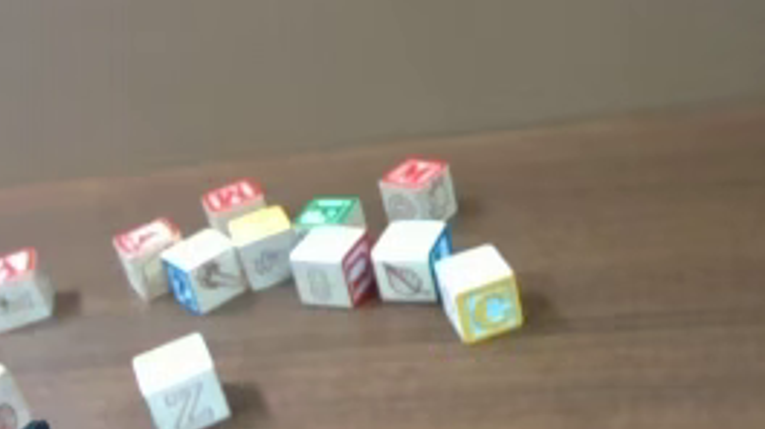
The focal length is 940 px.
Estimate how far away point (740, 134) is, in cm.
58.4
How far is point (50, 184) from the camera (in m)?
0.686
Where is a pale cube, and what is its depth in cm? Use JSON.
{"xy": [415, 242], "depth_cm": 46.7}
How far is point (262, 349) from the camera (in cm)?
45.6
